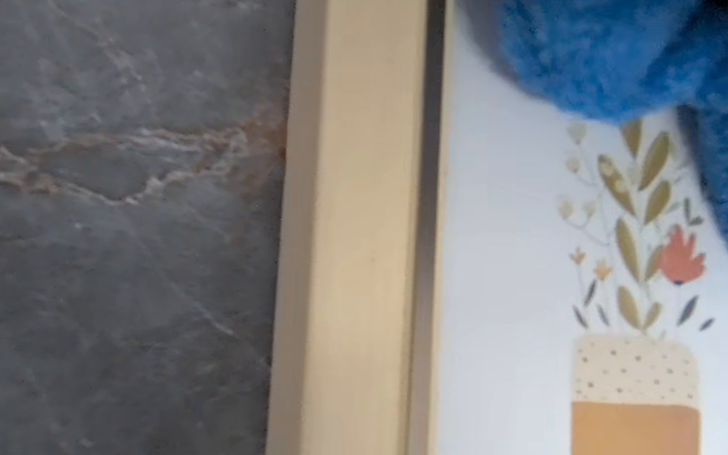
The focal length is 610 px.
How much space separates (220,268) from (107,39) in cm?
4.0

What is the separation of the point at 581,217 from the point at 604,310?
1.8 cm

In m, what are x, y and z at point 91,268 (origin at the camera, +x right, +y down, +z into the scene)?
(-0.044, 0.006, 0.096)

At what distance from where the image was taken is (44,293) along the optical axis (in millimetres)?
93

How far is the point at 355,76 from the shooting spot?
10.7 centimetres

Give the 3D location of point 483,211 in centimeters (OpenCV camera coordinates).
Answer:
(2.2, -0.2, 12.3)

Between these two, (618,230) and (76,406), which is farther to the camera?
(618,230)

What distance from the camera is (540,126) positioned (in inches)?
5.12

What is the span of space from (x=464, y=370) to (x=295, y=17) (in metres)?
0.066

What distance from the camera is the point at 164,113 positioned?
0.106 metres

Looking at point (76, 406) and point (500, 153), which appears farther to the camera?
point (500, 153)

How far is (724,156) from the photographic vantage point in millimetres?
126

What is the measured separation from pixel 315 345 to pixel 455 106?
0.055m

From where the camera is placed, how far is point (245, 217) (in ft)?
0.351

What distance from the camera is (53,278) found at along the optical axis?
94mm

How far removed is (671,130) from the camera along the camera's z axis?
139 mm

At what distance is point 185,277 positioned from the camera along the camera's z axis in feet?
0.331

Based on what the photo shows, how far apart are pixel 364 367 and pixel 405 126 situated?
1.52 inches

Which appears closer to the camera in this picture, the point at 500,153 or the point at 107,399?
the point at 107,399

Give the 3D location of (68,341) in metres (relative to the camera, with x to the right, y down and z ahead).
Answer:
(-0.047, 0.017, 0.092)

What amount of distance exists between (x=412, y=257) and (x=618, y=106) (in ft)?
0.144
